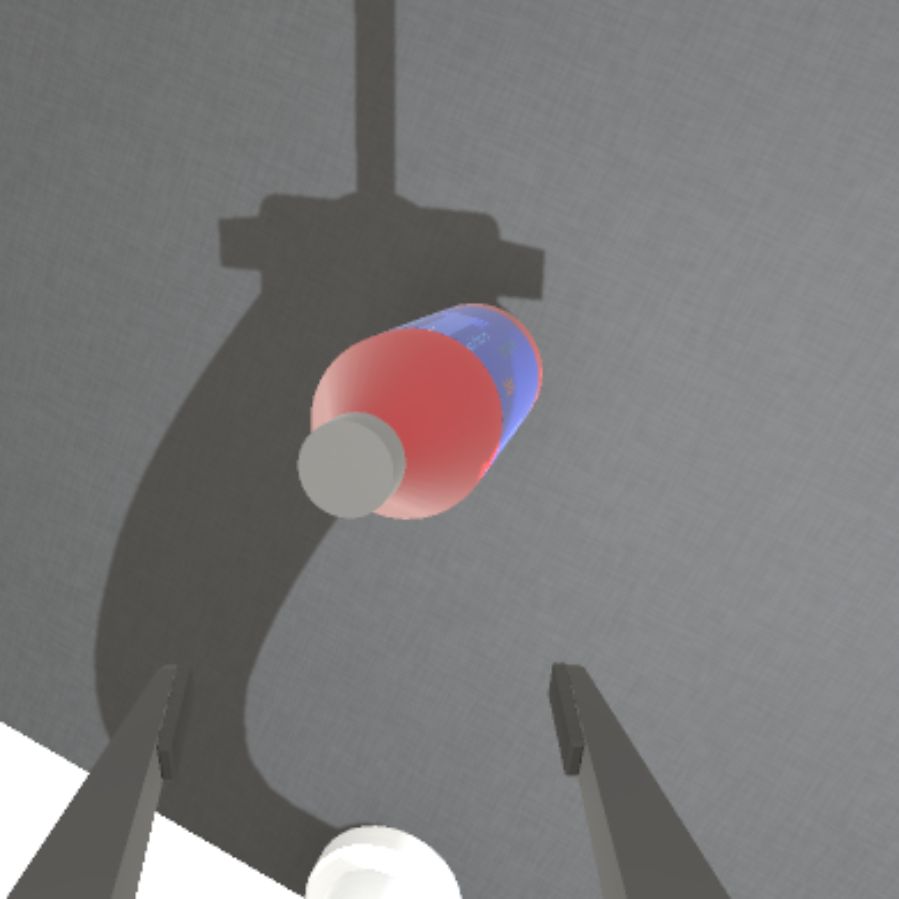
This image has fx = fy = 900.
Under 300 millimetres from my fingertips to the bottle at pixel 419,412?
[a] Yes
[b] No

a

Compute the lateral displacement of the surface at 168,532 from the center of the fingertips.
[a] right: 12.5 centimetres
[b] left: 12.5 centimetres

b

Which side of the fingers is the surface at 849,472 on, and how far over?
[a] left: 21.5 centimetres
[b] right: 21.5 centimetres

b

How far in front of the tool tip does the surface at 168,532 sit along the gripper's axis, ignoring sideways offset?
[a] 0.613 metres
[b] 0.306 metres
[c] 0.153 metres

b

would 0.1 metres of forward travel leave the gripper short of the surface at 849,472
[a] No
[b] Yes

b

